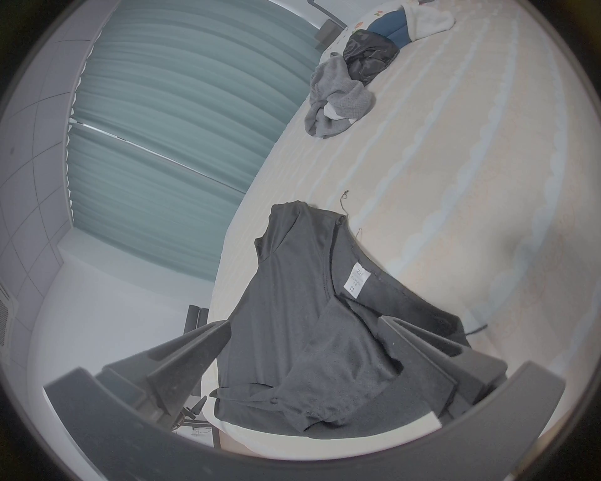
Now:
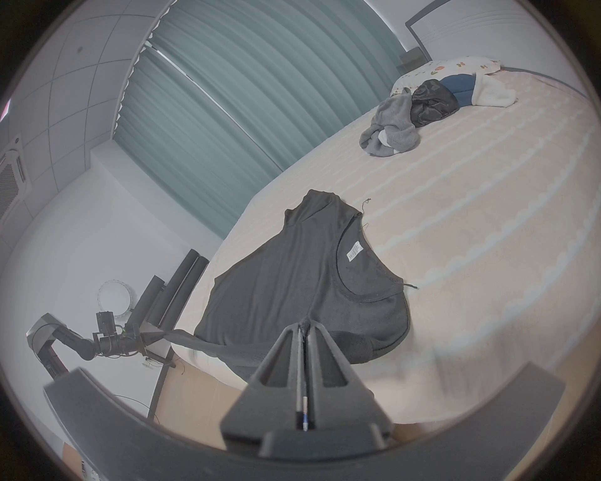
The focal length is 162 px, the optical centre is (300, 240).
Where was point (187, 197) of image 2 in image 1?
[164, 256]
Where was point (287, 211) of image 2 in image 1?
[257, 241]
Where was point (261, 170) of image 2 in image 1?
[224, 201]
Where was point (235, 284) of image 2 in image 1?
[235, 346]
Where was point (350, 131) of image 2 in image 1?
[294, 125]
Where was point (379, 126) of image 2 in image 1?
[320, 102]
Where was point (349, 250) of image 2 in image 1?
[347, 280]
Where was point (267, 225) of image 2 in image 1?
[244, 263]
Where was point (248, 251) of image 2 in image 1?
[236, 299]
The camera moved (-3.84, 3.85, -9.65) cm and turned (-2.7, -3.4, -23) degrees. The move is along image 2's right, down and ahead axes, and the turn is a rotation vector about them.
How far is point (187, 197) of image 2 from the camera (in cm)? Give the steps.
Match in image 1: (164, 256)
Lens distortion: too large to triangulate
Estimated depth ~ 203.8 cm
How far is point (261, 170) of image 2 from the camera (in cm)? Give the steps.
Match in image 1: (224, 201)
Lens distortion: small
Corrected for the turn = (224, 201) rotated by (2.7, 3.4, 23) degrees = (256, 169)
Disparity in x = 256 - 261 = -5 px, too small to triangulate
Estimated depth ~ 169.4 cm
